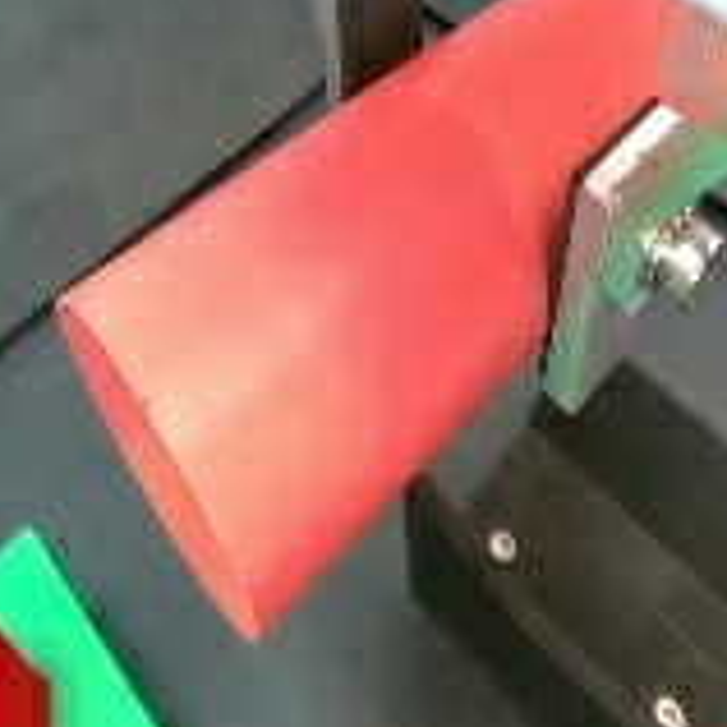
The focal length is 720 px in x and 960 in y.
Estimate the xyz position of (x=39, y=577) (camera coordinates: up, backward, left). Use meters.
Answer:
(-0.054, -0.248, 0.108)

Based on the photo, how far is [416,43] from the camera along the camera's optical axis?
0.168 meters

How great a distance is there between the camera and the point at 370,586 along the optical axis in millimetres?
290

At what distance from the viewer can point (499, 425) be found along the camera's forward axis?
32.0cm

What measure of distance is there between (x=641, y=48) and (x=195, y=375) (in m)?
0.114

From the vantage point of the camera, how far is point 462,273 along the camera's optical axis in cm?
12.7

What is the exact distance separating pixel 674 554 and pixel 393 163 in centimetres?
20.4

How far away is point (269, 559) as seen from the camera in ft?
0.362

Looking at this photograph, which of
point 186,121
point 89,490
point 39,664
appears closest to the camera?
point 39,664

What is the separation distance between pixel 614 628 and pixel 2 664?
0.668ft

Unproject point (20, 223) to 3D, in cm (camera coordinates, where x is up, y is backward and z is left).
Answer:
(5.1, -36.4, 16.5)

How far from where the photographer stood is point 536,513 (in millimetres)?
290

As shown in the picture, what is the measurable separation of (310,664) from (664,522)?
145 millimetres

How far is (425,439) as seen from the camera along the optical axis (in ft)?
0.424

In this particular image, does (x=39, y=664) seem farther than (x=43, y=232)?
No

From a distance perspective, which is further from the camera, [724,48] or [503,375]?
[503,375]

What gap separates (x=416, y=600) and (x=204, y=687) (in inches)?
3.33

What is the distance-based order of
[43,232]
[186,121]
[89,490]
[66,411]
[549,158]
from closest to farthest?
[549,158] < [89,490] < [66,411] < [43,232] < [186,121]

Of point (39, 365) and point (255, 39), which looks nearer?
point (39, 365)

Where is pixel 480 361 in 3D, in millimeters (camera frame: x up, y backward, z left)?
(0, -133, -22)

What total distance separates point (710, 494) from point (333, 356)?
0.208 meters

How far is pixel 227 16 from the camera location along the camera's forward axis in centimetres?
41.0

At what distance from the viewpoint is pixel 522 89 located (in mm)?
144
